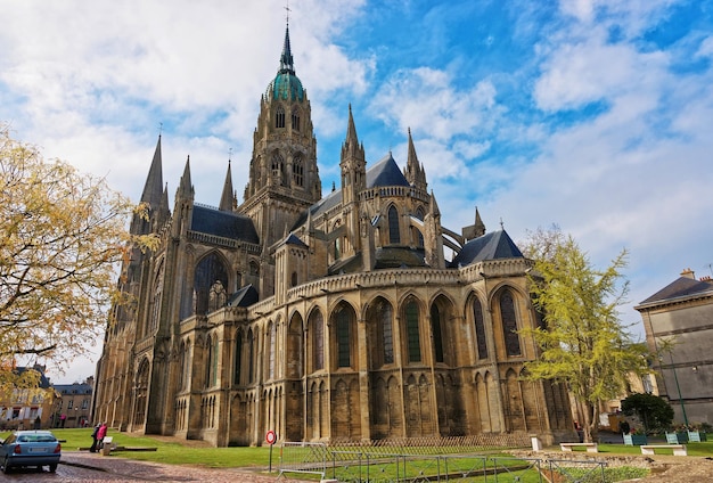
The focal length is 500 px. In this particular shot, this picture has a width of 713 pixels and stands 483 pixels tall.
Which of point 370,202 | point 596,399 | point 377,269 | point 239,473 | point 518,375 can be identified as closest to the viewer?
point 239,473

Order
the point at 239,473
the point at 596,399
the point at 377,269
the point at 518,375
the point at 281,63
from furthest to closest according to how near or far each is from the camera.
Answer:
the point at 281,63
the point at 377,269
the point at 518,375
the point at 596,399
the point at 239,473

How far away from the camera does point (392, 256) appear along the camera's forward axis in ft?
115

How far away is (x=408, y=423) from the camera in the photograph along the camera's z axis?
26.0 m

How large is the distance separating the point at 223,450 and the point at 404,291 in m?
12.9

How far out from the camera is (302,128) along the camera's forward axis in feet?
200

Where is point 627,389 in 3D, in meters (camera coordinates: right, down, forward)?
(12.56, 6.85, 23.23)

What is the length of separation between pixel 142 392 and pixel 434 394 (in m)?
29.2

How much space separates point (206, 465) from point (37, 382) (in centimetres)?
812

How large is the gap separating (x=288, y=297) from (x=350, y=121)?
17.6 meters

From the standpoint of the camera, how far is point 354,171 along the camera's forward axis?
131 ft

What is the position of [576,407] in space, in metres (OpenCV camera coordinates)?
(17.37, 13.06, 39.44)

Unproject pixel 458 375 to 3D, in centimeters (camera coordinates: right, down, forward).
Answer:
(560, 735, 2748)

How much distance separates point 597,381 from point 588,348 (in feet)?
5.39

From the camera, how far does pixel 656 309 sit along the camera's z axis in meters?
39.3

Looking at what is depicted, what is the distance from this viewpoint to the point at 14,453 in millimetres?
13703

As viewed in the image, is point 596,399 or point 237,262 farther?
point 237,262

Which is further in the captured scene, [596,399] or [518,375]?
[518,375]

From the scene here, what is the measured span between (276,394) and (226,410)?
5.50 meters

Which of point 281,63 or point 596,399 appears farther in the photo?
point 281,63

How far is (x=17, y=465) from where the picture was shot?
1372cm

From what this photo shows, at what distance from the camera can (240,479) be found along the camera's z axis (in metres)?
12.7

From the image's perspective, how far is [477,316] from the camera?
28016 millimetres
